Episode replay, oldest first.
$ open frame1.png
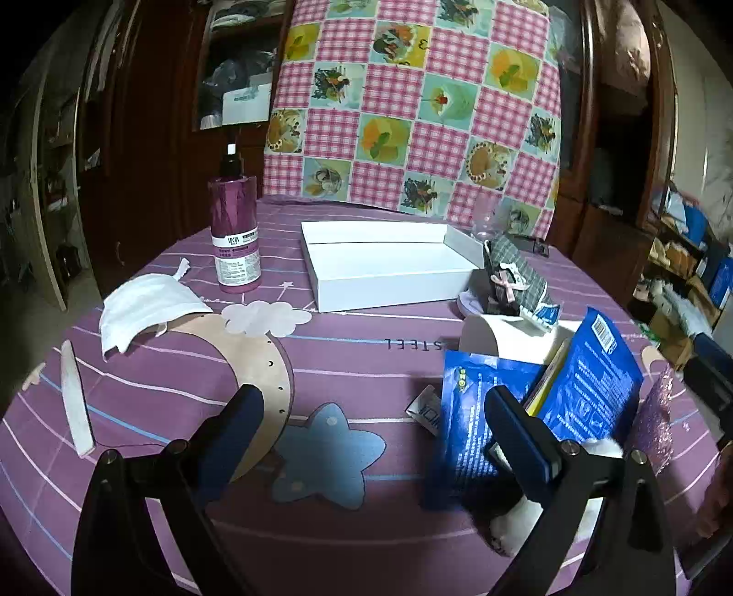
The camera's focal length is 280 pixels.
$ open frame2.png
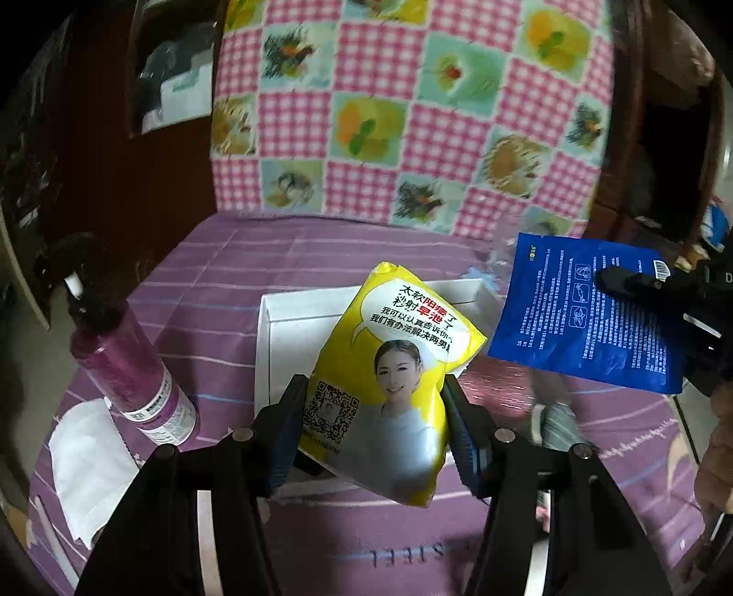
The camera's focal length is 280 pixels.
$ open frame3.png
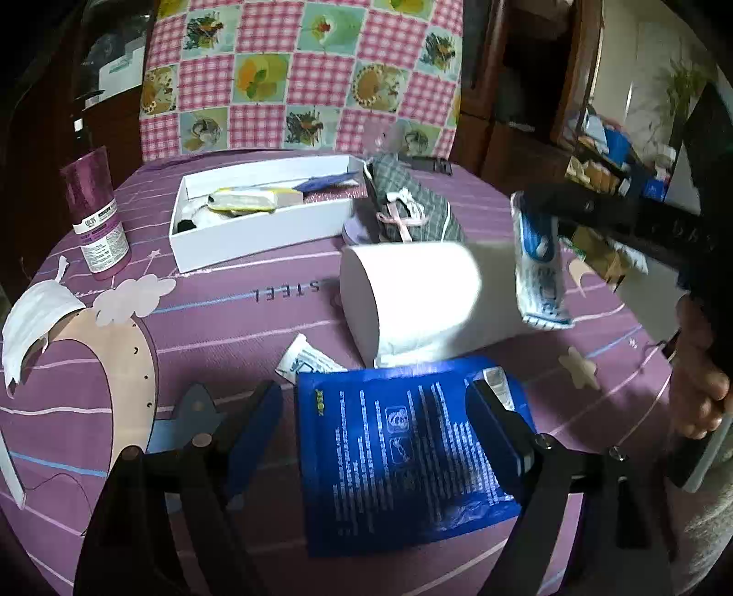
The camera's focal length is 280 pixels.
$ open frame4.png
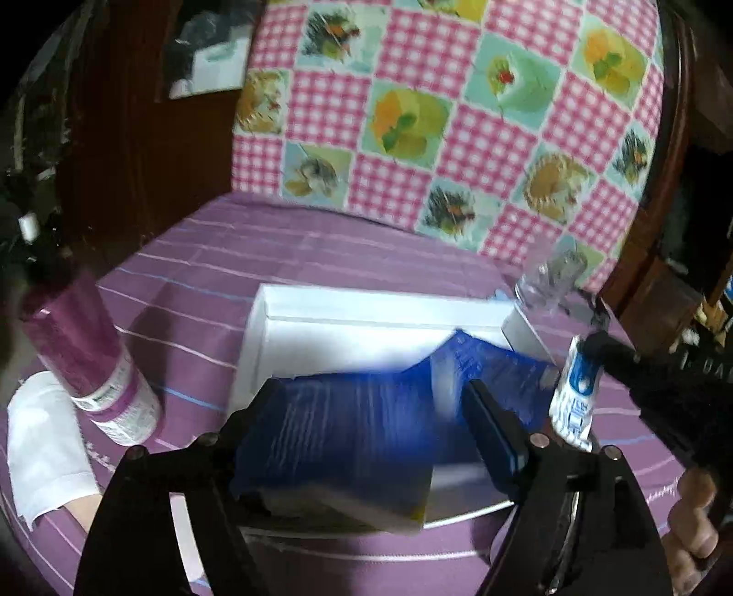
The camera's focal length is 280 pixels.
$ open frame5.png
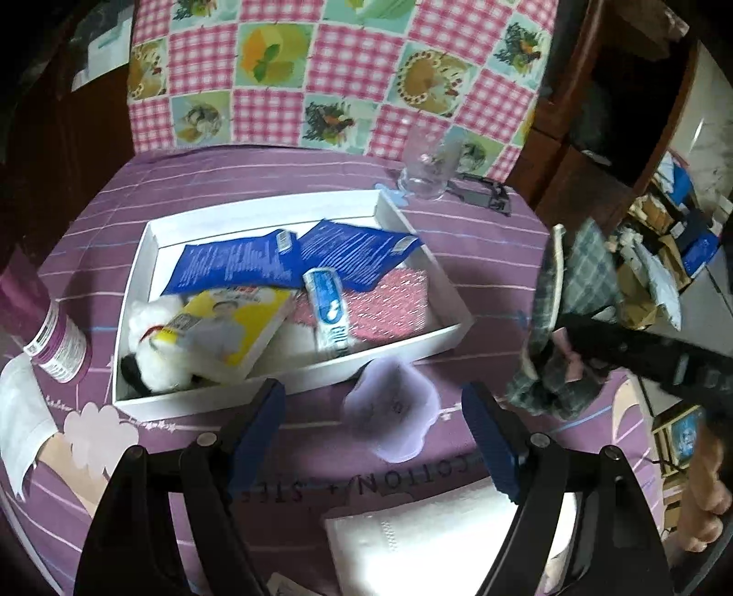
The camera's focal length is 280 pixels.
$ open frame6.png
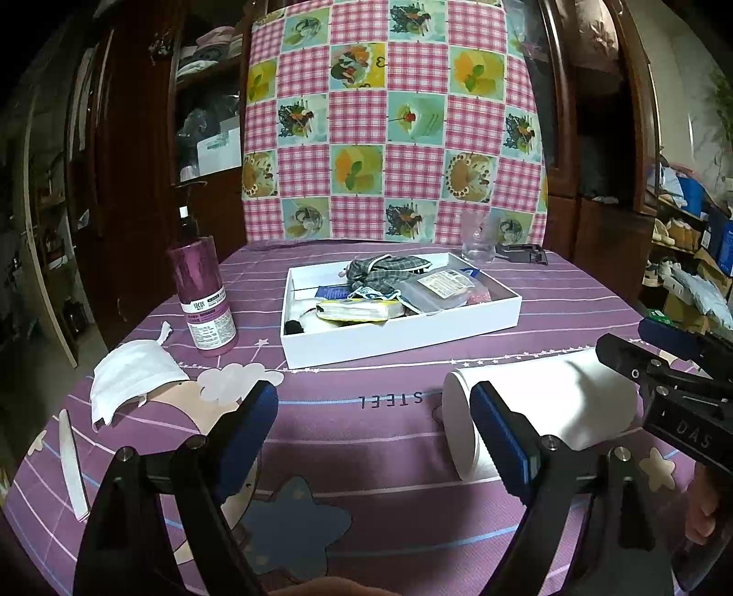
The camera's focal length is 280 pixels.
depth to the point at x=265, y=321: 35.7 cm
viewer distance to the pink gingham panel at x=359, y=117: 49.6 cm
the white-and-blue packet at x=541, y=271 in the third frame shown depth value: 12.7 cm
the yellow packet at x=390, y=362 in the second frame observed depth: 10.9 cm
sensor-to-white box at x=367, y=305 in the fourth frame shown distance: 26.4 cm
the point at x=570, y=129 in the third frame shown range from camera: 55.9 cm
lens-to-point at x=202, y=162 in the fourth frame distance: 44.0 cm
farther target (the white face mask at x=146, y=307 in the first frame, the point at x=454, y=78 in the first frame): the point at x=454, y=78 in the first frame
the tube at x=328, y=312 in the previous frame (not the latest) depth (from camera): 20.6 cm
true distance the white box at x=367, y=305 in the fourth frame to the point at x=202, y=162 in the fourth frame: 48.3 cm
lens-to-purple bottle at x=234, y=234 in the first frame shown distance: 26.7 cm
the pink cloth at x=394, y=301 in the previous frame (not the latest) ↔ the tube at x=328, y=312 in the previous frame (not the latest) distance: 5.4 cm
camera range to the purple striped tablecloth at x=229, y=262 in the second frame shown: 39.7 cm
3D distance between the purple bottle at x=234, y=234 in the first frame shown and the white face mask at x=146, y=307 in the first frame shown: 12.8 cm
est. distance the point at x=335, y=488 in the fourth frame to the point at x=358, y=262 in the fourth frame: 29.8 cm
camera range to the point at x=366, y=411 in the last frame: 21.7 cm
